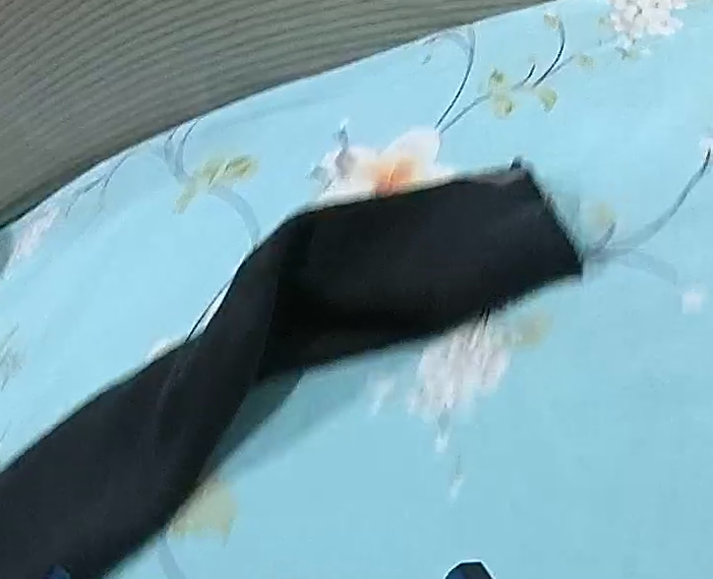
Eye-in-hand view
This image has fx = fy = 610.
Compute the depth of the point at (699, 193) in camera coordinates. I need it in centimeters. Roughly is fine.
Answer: ~26 centimeters
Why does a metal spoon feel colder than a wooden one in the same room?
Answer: Metal conducts heat away from your hand faster than wood does.
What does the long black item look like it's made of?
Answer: Soft woven fabric
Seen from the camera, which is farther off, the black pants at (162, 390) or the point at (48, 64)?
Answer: the point at (48, 64)
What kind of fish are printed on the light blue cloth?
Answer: The light blue cloth is printed with flowers and leafy stems, not fish.
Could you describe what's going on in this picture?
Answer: A long, twisted piece of black cloth, possibly a trouser leg, lies across a light blue sheet with a floral print. A grey ribbed surface fills the upper left corner, and a small dark shape pokes in at the bottom edge.
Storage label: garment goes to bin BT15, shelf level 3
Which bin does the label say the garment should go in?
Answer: BT15
